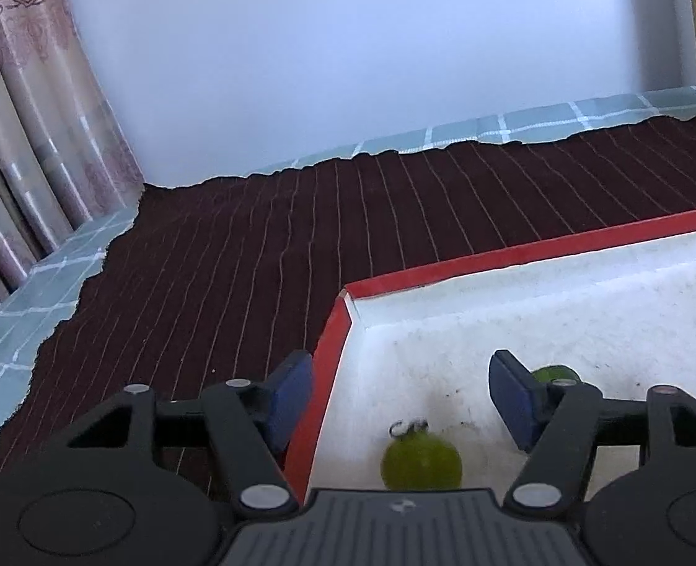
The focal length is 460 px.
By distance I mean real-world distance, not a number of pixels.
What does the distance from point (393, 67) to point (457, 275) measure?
24.54 inches

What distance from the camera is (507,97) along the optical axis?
2.383 ft

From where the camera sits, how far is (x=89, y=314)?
0.442m

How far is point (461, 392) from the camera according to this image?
228mm

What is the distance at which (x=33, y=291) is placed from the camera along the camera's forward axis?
584 millimetres

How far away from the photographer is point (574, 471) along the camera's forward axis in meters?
0.065

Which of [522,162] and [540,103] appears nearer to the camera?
[522,162]

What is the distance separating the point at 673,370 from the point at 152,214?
635 mm

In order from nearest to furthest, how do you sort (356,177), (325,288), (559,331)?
1. (559,331)
2. (325,288)
3. (356,177)

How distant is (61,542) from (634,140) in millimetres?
476

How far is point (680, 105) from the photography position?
0.400 meters

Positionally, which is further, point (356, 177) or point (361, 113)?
point (361, 113)

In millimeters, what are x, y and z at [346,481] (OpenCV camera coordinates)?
(-3, 94, 207)

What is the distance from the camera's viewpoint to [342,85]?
808 millimetres

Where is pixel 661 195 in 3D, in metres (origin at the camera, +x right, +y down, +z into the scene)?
(0.239, -0.065, 0.293)

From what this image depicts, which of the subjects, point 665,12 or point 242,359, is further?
point 665,12

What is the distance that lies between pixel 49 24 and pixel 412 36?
0.901 metres

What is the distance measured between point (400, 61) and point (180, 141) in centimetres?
55.1

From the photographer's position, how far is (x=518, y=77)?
0.697 metres

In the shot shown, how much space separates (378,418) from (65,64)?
115.5 centimetres

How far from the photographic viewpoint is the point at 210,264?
0.439 m

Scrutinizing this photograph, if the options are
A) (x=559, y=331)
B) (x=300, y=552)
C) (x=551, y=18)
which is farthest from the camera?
(x=551, y=18)

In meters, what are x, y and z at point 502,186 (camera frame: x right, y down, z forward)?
(0.132, -0.082, 0.375)
